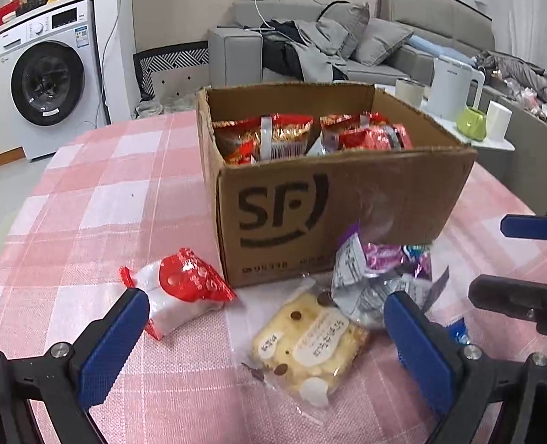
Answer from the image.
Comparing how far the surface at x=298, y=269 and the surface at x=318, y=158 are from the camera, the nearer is the surface at x=318, y=158.
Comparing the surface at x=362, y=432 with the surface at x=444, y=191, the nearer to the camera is the surface at x=362, y=432.
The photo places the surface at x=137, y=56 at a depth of 1.926 metres.
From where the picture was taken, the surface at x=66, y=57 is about 1.222 metres away.
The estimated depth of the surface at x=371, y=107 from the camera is 0.351 metres.
